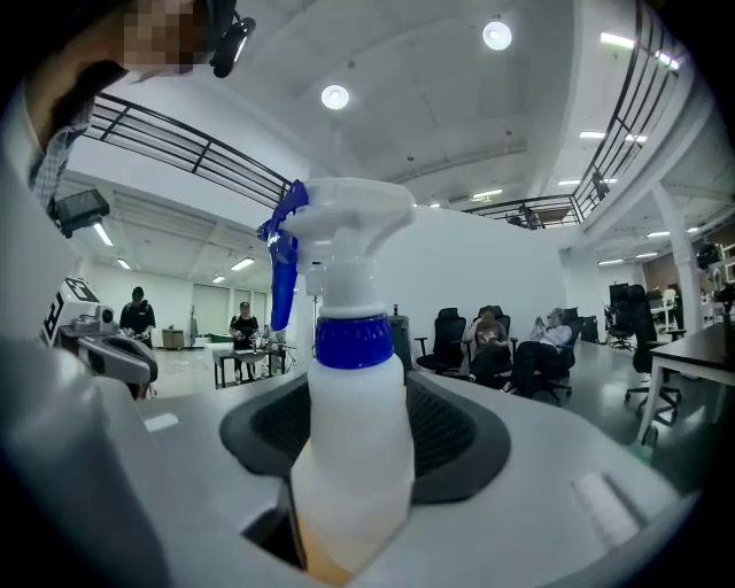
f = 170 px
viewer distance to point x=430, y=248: 240.4 cm
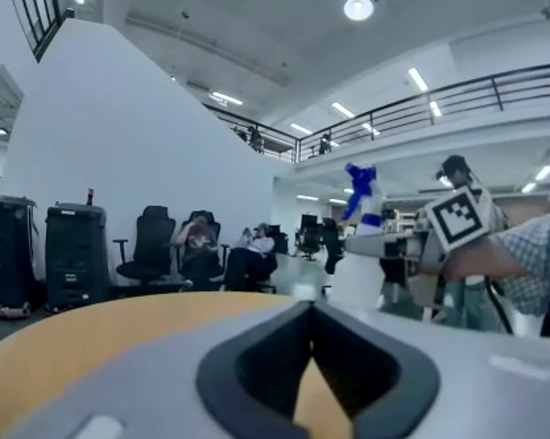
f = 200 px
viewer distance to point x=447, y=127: 191.1 cm
